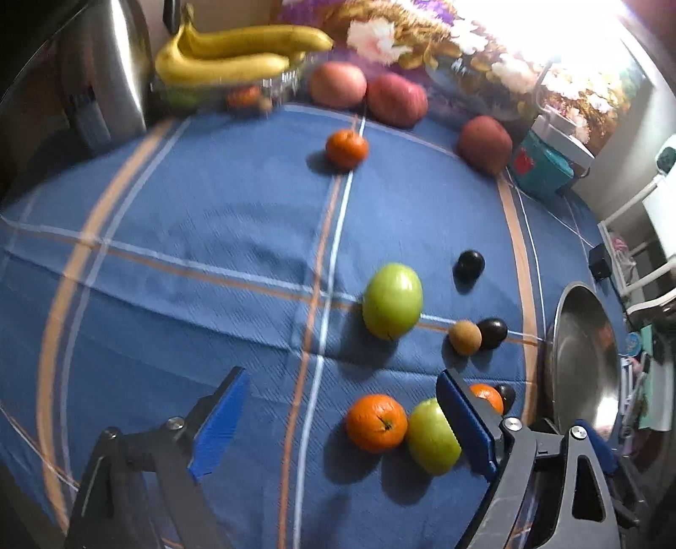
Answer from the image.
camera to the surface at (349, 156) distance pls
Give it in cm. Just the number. 20.8
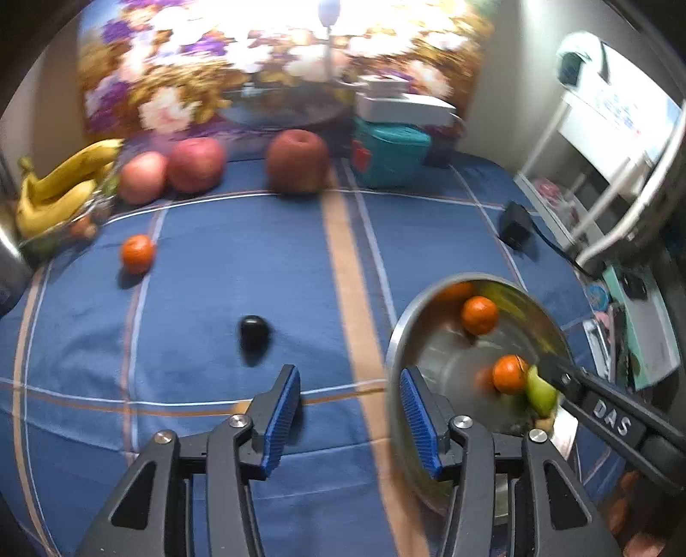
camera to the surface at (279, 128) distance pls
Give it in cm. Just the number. 28.9
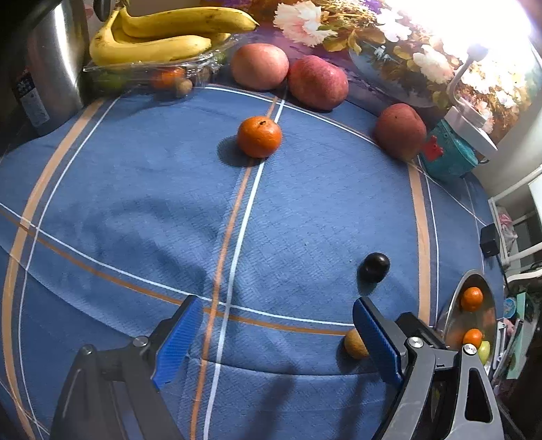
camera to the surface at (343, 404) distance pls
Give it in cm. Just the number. 12.1
